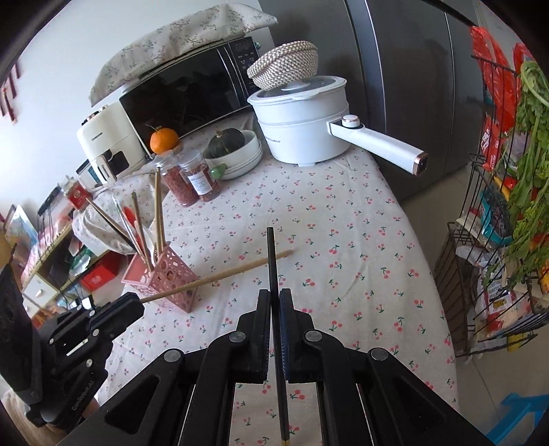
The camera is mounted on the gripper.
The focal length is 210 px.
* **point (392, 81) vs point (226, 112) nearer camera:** point (392, 81)
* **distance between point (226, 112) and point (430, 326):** 72.9 cm
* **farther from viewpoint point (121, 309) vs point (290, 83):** point (290, 83)
